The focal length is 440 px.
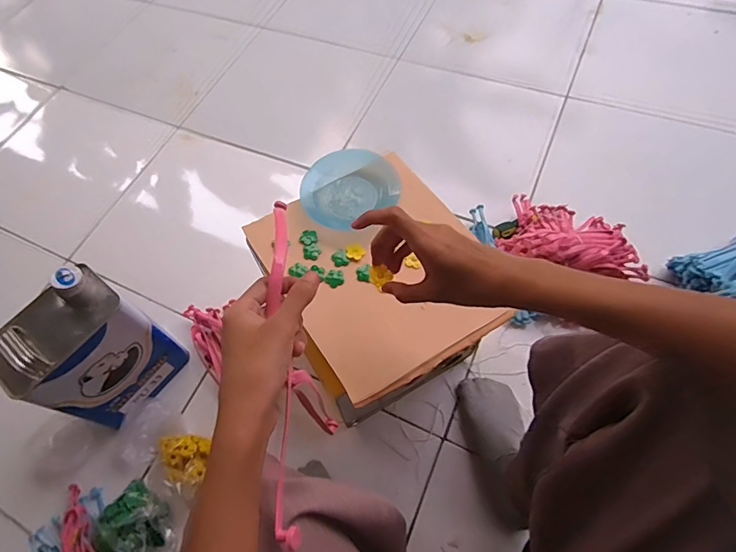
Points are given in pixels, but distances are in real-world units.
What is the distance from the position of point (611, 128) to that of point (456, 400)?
0.736 meters

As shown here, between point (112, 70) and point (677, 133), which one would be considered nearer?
point (677, 133)

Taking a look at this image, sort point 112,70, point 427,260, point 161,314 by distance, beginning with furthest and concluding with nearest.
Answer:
1. point 112,70
2. point 161,314
3. point 427,260

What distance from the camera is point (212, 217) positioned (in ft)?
3.066

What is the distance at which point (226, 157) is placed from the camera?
0.935 meters

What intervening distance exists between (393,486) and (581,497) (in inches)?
13.01

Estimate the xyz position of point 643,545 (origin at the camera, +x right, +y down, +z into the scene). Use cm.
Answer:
(20.8, 20.6, 35.7)

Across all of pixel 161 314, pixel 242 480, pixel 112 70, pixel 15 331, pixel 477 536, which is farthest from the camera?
pixel 112 70

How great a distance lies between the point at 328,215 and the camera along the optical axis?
0.566 m

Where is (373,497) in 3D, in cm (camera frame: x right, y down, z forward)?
(0.3, 17.4, 34.5)

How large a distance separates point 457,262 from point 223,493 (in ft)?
0.758

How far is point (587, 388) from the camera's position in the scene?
0.453 m

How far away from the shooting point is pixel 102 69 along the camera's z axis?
114.7cm

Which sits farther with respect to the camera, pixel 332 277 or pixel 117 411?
pixel 117 411

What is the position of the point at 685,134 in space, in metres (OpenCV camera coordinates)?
(0.629, -0.284, 0.943)

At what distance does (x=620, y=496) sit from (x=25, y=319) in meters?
0.665

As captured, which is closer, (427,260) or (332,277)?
(427,260)

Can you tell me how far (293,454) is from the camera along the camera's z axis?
0.655 metres

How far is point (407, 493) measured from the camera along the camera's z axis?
0.649m

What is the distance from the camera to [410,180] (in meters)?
0.571

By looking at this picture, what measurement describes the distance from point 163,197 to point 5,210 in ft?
1.219

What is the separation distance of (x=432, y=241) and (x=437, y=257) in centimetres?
1.3

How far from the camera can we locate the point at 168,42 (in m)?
1.148
